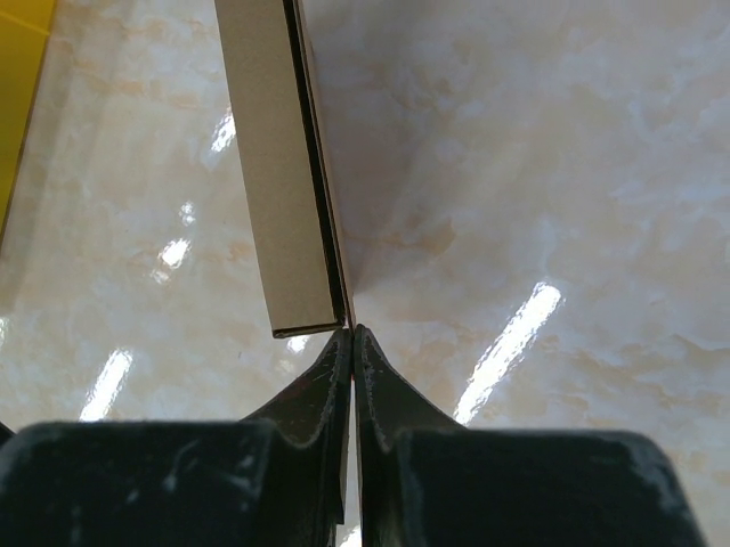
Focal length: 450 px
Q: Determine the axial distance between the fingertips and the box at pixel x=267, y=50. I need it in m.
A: approximately 0.077 m
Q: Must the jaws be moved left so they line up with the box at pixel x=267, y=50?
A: yes
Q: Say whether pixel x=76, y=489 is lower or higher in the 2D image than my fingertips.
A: lower
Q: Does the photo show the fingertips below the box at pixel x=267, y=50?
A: yes
